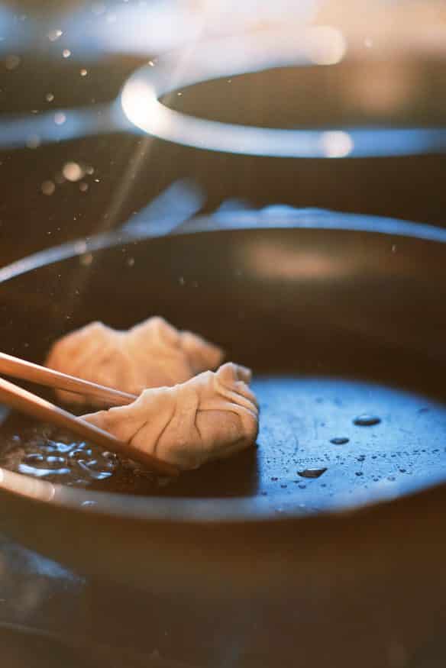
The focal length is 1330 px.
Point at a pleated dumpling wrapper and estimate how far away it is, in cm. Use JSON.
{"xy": [189, 418], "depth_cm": 57.7}
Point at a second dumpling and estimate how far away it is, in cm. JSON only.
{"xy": [131, 356], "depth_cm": 64.9}
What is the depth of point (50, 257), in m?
0.657
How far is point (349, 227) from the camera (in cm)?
72.2
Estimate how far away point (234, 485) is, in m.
0.559
